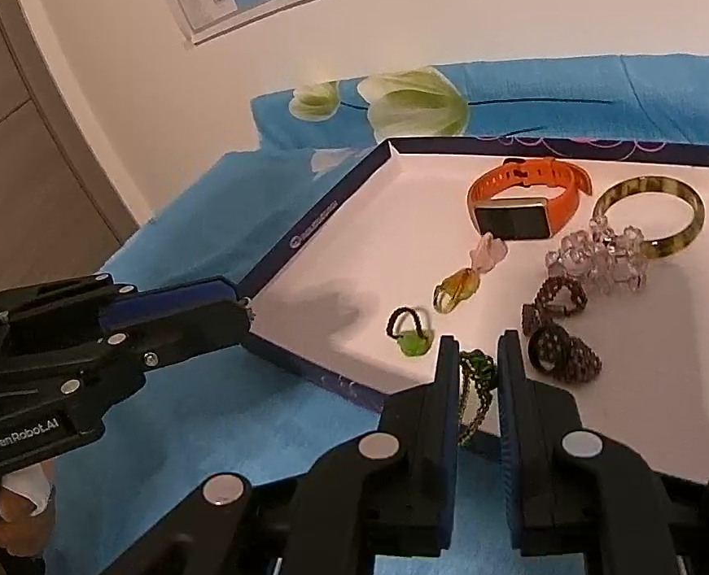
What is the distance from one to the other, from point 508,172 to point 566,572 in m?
0.234

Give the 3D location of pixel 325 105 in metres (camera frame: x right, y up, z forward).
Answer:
(-0.037, 0.192, 0.512)

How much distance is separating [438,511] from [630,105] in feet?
1.049

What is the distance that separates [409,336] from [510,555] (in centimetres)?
11.8

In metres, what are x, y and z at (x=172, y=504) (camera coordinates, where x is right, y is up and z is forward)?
(-0.103, -0.117, 0.240)

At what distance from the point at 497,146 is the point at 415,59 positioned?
169mm

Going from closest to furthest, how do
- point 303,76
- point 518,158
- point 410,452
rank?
point 410,452
point 518,158
point 303,76

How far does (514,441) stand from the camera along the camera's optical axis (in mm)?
81

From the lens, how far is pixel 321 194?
15.99 inches

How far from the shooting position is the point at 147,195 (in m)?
1.290

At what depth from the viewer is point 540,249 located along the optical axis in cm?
25.1

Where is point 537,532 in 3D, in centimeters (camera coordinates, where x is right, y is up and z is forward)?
(2.5, -3.8, 6.6)

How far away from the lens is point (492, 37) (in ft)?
1.153

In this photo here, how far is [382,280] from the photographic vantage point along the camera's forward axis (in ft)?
0.960

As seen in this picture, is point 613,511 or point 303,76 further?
point 303,76

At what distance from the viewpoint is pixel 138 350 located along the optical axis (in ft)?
0.528

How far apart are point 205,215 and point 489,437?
385 mm

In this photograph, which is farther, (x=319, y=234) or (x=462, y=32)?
(x=462, y=32)

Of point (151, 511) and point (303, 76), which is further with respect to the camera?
point (303, 76)

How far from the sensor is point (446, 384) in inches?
3.86

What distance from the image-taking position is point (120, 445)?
0.959 feet

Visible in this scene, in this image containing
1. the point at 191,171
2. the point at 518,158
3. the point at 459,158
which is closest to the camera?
the point at 518,158

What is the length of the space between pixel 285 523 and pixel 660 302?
0.191m
